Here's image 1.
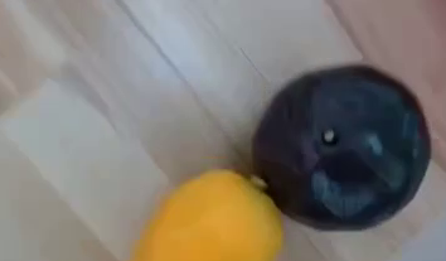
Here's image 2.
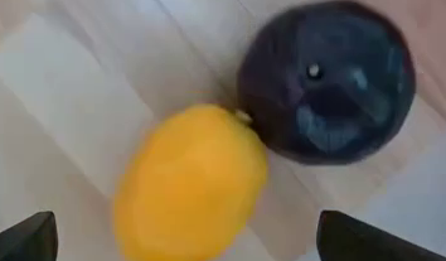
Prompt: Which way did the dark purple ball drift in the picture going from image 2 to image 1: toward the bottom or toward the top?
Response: toward the bottom

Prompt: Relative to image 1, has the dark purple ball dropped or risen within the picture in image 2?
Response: risen

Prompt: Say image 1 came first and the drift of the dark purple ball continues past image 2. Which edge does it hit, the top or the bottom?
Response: the top

